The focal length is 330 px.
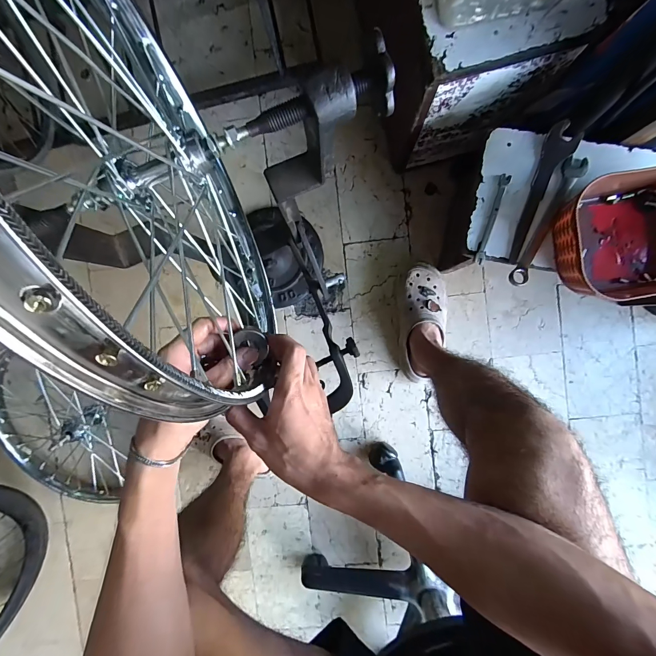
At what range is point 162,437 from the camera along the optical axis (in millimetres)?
271

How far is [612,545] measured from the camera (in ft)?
0.83

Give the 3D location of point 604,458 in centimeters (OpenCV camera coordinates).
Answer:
(62.5, 29.6, 73.9)

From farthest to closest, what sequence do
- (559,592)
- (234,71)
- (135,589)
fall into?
(234,71), (135,589), (559,592)

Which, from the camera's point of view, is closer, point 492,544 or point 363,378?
point 492,544

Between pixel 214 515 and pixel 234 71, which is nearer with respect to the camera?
pixel 214 515

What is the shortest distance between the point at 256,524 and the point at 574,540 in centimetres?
71.1

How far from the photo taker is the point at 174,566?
10.85 inches

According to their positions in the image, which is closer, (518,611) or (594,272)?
(518,611)

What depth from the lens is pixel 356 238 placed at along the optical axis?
73.8 cm

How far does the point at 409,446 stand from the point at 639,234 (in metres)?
0.56

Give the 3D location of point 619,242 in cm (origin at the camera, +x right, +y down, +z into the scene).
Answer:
(43.0, -12.6, 48.3)

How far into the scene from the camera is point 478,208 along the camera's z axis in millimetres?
492

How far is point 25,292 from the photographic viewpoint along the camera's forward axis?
0.13 m

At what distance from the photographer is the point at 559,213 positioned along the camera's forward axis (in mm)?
480

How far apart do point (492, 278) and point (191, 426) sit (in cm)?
68.5

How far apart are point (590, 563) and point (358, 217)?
0.67 m

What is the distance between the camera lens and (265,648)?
0.34 meters

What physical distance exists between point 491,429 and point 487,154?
40.9 centimetres

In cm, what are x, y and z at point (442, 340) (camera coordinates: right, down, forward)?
(23.9, 2.7, 68.0)

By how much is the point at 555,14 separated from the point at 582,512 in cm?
57.8

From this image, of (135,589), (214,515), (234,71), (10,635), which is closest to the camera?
(135,589)

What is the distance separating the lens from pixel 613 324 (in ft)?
2.33
